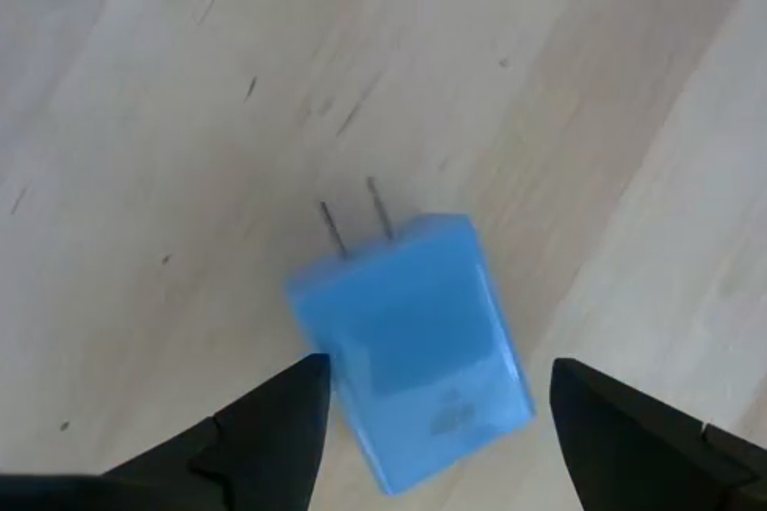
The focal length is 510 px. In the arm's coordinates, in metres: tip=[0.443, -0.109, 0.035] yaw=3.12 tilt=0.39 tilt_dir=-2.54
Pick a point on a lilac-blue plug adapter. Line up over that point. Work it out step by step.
Lilac-blue plug adapter: pixel (412, 350)
Going straight down, the gripper lands at: (424, 368)
Error right in the picture: about -0.002 m
Error up in the picture: about 0.005 m
Picture right, in the arm's axes = (cos(yaw), sin(yaw)) = (cos(3.12), sin(3.12)) = (-1.000, 0.022)
Picture up, in the arm's axes = (-sin(yaw), cos(yaw)) = (-0.022, -1.000)
Move = error right * picture right + error up * picture up = -0.002 * (-1.000, 0.022) + 0.005 * (-0.022, -1.000) = (0.002, -0.005) m
Goal = tip + move = (0.443, -0.109) + (0.002, -0.005) = (0.445, -0.114) m
Length of the move = sqrt(0.002^2 + (-0.005)^2) = 0.005 m
Lined up before moving (within 0.02 m)? 0.005 < 0.02, so yes
